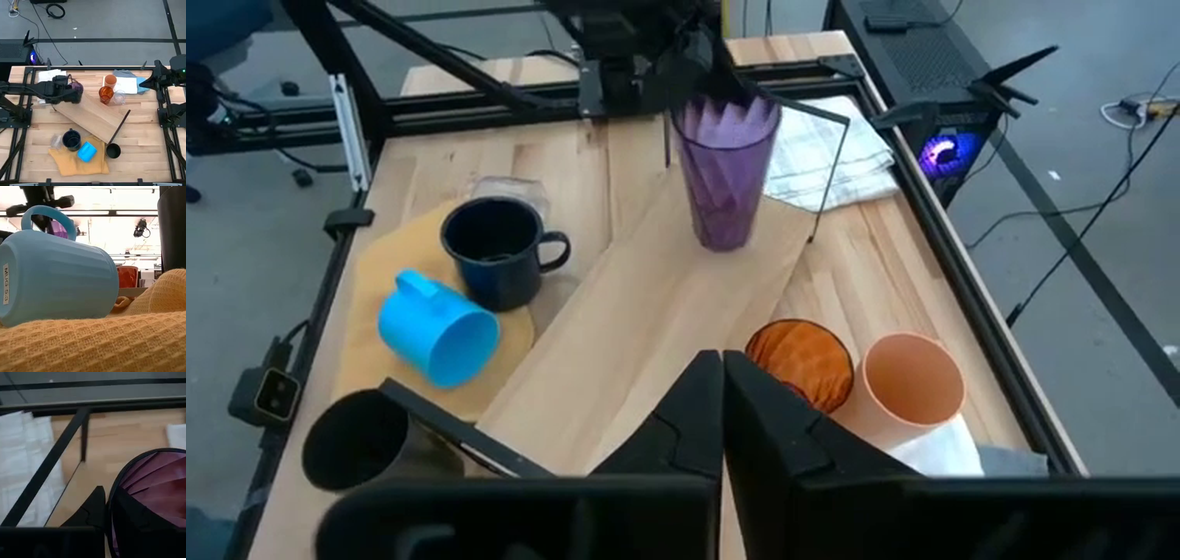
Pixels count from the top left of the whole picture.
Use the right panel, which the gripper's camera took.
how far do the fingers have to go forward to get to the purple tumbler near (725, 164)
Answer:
about 31.9 cm
